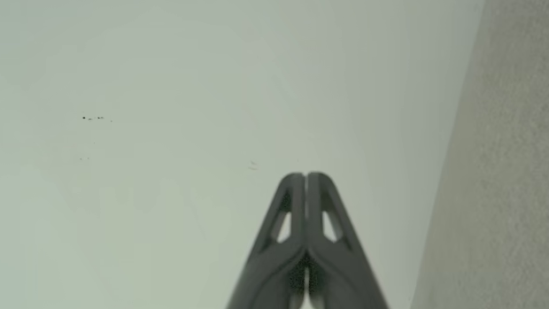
Input: Camera-wise, the point at (149, 59) or the point at (172, 267), which is closer?
Output: the point at (149, 59)
Input: Please tell me the depth of the point at (103, 233) as seen from the camera.
Output: 30.9 in
Input: Say how far the point at (148, 126) is from the point at (172, 267).
Output: 11.1 in
Input: Tell me if the point at (148, 126) is beyond 46 in from the camera. Yes or no?
Output: no
Input: From the point at (143, 145), how far is the point at (103, 233)?
Output: 7.8 in
